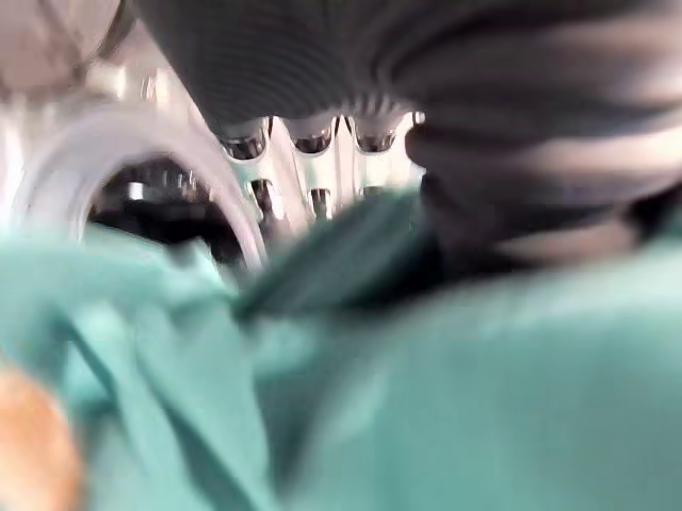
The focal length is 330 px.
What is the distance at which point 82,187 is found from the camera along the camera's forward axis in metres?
0.339

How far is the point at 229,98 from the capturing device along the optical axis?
0.279ft

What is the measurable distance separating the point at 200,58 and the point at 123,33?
23.7 centimetres

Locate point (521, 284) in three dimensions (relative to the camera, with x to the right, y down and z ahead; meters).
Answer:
(0.038, 0.002, 0.073)

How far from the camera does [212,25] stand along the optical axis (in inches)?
2.61

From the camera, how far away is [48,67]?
0.261 meters

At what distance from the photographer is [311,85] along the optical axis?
0.212 feet

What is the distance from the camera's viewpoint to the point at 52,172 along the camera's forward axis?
332 millimetres

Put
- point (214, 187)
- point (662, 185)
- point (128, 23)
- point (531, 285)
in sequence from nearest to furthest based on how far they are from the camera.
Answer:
1. point (662, 185)
2. point (531, 285)
3. point (128, 23)
4. point (214, 187)

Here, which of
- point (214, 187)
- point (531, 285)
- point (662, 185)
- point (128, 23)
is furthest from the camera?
point (214, 187)

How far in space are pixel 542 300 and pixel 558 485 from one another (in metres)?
0.033

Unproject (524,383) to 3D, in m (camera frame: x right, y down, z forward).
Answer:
(0.035, 0.021, 0.065)

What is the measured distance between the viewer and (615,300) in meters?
0.064

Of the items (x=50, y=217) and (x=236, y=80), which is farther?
(x=50, y=217)

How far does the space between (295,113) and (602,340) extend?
0.077 meters

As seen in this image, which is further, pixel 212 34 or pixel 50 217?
pixel 50 217

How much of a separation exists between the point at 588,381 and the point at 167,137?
0.340 metres

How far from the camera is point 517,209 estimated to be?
0.063 metres

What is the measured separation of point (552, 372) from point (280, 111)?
8.1 centimetres

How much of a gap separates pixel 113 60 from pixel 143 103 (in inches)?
1.64

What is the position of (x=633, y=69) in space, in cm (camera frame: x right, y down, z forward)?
(3.5, -2.5, 4.0)

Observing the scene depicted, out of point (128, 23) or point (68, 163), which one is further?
point (68, 163)

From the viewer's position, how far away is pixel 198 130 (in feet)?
0.934
